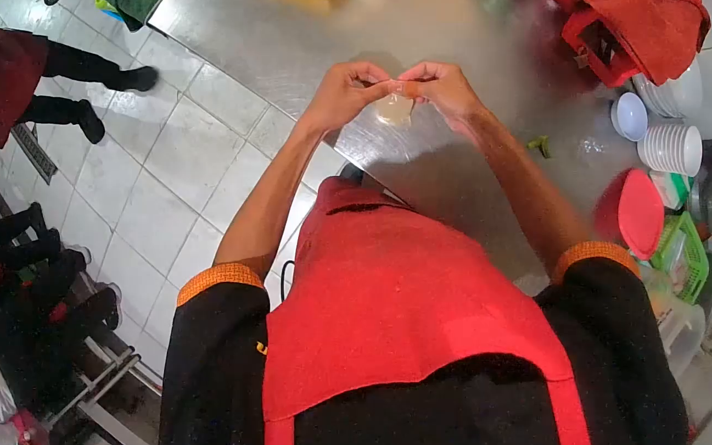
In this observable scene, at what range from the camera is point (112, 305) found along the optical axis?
1564 millimetres

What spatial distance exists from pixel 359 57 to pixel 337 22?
74mm

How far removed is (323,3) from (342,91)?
8.79 inches

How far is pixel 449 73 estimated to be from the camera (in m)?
0.406

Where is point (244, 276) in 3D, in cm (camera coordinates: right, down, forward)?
(-12.2, 5.9, 35.2)

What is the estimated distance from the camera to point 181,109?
139.0 centimetres

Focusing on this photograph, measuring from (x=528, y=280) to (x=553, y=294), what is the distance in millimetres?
234

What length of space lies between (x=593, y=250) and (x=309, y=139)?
14.13 inches

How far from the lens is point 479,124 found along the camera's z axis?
1.278 ft

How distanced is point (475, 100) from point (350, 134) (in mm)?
215

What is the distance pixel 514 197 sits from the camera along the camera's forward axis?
395mm

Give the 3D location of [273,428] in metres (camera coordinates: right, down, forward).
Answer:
(-0.049, 0.125, 0.173)

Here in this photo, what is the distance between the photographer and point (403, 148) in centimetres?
52.7

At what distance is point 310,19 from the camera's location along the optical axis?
19.13 inches

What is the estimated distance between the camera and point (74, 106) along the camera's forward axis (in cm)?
130.1

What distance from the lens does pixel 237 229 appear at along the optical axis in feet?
1.234

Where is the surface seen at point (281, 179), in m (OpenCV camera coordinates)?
(-0.089, -0.051, 0.392)
